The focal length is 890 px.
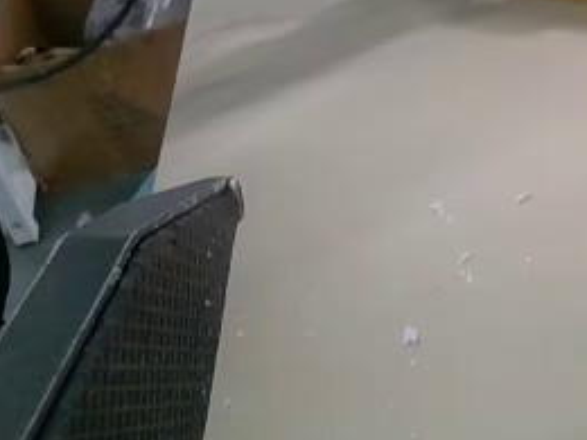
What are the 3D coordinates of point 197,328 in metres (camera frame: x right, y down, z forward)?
(-0.009, 0.010, 0.088)

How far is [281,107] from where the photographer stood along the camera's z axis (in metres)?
0.537

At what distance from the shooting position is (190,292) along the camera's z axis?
8.7 cm

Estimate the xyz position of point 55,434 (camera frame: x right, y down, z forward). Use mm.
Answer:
(-15, 14, 62)

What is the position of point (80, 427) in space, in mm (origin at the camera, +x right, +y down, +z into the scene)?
(-14, 14, 65)

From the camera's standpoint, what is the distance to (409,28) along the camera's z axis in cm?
57.0

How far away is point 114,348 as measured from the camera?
71mm

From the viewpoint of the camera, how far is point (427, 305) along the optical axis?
39.9 cm

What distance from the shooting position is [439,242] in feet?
1.401

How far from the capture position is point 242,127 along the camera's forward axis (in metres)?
0.530

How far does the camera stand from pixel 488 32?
21.46 inches

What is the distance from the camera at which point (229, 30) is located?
61.7 cm
